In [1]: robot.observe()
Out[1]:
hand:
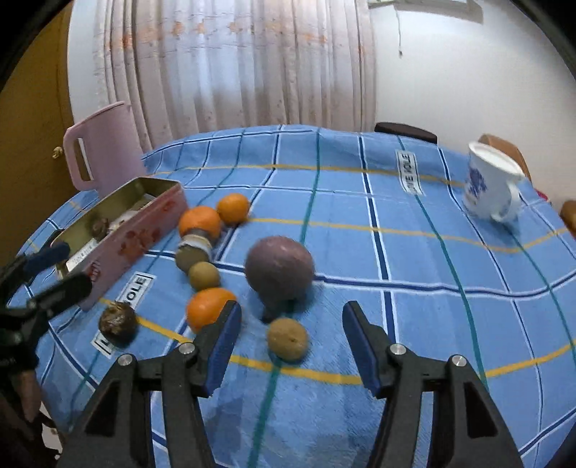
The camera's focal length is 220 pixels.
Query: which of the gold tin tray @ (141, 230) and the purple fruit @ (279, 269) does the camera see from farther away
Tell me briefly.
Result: The gold tin tray is further.
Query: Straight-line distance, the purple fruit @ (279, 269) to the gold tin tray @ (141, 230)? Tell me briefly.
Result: Best guess: 7.0 inches.
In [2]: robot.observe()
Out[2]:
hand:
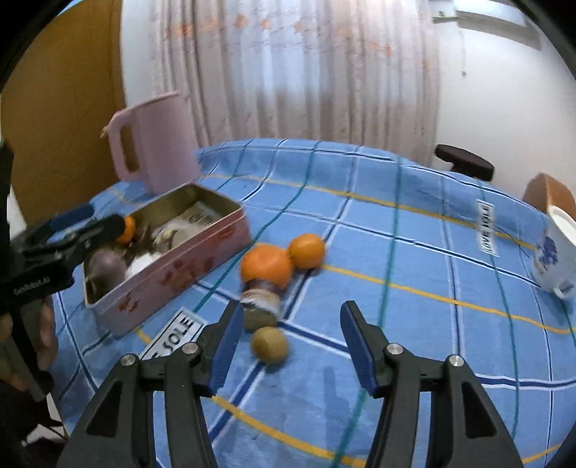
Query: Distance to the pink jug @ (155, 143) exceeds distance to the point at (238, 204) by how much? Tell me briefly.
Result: I'd say 4.4 inches.
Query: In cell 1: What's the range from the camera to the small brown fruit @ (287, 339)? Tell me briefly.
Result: Its depth is about 4.8 inches.
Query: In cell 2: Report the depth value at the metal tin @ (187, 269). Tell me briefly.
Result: The camera is 7.8 inches from the metal tin @ (187, 269).
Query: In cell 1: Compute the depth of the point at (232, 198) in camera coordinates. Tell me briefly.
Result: 9.3 inches, roughly.
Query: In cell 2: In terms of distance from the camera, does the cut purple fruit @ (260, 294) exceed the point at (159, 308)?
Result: Nope.
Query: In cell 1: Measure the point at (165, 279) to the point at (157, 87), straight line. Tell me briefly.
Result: 42.2 inches or so.
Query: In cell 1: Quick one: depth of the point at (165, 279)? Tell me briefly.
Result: Estimated at 7.3 inches.
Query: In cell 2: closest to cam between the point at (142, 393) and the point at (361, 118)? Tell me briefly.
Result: That would be the point at (142, 393).
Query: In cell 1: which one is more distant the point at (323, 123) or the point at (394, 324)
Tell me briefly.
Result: Looks like the point at (323, 123).
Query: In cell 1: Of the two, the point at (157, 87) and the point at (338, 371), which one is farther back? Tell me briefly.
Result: The point at (157, 87), I'd say.
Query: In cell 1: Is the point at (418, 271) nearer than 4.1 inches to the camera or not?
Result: Nope.
